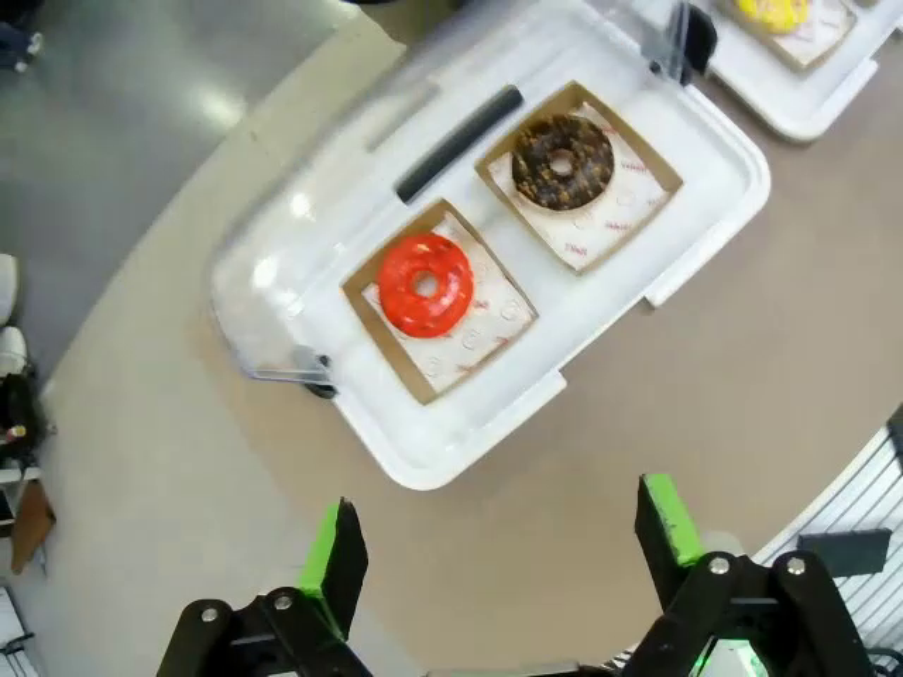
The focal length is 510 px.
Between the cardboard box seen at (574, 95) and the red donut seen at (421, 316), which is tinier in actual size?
The red donut.
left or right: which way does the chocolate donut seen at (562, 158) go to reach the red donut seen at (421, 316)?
Left.
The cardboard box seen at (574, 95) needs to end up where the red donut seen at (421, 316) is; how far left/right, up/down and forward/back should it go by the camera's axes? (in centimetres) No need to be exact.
Left 14cm, then down 21cm, then forward 2cm.
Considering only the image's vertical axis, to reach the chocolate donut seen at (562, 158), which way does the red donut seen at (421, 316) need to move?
Up.
